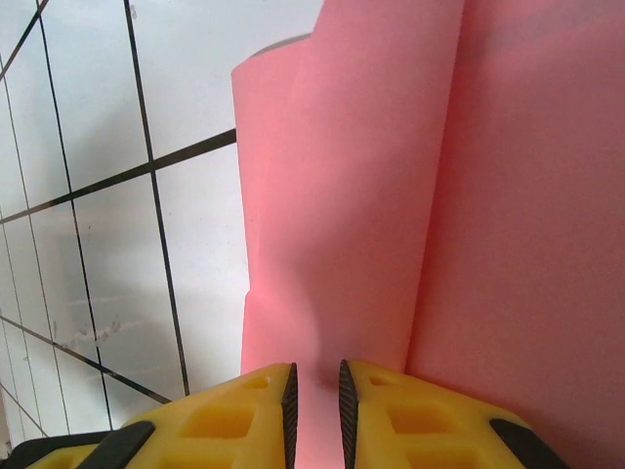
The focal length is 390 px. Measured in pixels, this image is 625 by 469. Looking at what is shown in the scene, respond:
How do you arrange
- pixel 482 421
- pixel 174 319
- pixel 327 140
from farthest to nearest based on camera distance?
pixel 174 319 > pixel 327 140 > pixel 482 421

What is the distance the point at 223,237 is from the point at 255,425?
0.231ft

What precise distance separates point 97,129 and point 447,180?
0.169 meters

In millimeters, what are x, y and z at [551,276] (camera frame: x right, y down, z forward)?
(40, 6, 63)

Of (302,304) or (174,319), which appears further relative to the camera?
(174,319)

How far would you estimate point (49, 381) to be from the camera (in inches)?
12.40

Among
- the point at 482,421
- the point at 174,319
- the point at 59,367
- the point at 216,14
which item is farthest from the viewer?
the point at 59,367

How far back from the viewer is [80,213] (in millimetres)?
209

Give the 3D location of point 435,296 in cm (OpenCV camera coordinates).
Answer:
(2.4, 1.2, 7.7)

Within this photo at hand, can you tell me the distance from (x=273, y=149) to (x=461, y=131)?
0.143 feet

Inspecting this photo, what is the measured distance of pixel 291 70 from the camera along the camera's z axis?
90 millimetres

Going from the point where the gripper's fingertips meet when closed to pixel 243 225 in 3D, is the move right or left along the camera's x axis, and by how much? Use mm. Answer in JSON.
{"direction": "left", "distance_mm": 22}

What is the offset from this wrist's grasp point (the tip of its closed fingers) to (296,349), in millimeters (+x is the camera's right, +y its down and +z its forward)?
(-6, -6, 7)

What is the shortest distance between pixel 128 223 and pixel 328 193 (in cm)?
11.9

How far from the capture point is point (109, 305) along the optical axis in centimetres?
19.8

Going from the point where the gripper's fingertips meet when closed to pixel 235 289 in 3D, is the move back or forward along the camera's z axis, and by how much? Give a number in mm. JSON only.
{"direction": "forward", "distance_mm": 29}

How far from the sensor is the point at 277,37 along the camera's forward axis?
0.095 m

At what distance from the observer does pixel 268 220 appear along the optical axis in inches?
3.91

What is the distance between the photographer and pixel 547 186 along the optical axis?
0.062 m

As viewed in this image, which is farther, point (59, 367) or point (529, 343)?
point (59, 367)

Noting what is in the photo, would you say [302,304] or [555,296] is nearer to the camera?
[555,296]

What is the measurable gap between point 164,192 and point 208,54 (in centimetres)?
5.4

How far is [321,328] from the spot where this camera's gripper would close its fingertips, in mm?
13

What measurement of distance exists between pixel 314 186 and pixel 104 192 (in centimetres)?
13.8

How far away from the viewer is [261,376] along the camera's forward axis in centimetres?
8.0

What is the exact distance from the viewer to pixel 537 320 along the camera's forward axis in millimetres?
66

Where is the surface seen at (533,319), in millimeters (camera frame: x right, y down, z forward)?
(38, 14, 66)
